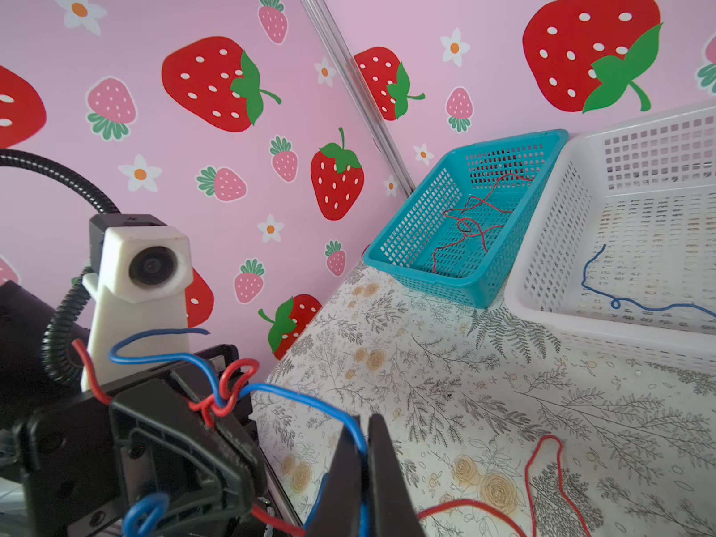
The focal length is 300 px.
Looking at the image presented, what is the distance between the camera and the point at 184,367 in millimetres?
165

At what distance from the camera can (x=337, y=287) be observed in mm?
848

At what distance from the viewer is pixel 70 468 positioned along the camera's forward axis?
5.56 inches

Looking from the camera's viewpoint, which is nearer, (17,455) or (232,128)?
(17,455)

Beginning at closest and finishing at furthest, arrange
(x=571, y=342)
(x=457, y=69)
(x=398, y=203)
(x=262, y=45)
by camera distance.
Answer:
(x=571, y=342), (x=457, y=69), (x=262, y=45), (x=398, y=203)

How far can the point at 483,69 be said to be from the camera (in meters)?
0.575

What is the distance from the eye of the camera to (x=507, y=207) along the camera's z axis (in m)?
0.609

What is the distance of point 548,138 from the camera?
52.0 centimetres

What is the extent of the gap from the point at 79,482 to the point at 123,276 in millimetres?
90

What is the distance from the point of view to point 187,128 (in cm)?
59.4

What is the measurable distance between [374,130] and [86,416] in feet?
2.741

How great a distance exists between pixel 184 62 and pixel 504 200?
0.685m

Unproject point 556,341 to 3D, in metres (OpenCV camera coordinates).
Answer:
(0.261, 0.089, 0.389)

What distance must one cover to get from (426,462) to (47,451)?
1.200ft

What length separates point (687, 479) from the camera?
25.5cm

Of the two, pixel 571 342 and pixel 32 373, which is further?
pixel 571 342

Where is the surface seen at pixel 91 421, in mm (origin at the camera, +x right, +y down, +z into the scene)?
(-123, 66, 144)
